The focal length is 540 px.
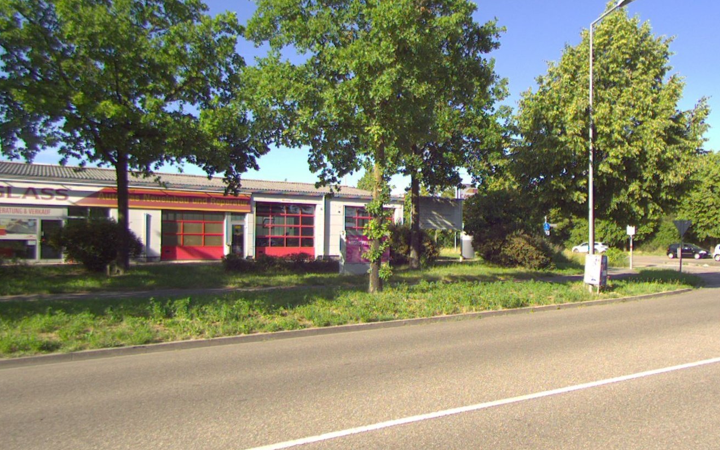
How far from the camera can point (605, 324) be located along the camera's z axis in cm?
1022

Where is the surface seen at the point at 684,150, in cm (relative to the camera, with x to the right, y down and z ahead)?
(1059, -232, 1702)

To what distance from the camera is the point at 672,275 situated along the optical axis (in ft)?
77.2

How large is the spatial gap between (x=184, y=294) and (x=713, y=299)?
14235 millimetres

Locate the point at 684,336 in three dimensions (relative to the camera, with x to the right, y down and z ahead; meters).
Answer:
(5.41, 1.78, 8.65)

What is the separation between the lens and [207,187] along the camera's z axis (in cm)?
3084

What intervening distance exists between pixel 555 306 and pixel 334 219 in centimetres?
2266

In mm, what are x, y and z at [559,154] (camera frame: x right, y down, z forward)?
(6252, -2112, 16594)

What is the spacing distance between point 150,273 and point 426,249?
12.0m

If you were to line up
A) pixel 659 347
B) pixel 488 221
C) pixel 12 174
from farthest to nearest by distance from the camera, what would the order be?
pixel 488 221
pixel 12 174
pixel 659 347

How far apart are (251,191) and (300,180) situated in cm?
919

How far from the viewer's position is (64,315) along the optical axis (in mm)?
10006

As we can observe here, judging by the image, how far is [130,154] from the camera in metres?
17.4

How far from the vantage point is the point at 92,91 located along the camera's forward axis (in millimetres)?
16588

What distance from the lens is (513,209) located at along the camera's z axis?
32.6m

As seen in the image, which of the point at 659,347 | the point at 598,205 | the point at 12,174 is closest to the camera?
the point at 659,347

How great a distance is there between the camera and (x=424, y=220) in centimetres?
2738

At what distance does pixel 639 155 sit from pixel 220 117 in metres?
13.2

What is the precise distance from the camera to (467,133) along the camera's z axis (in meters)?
25.5

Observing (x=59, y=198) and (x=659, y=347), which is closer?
(x=659, y=347)

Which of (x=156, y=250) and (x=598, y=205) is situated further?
(x=156, y=250)

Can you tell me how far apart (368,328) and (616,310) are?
6.39 m

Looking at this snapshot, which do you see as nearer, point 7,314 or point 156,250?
point 7,314
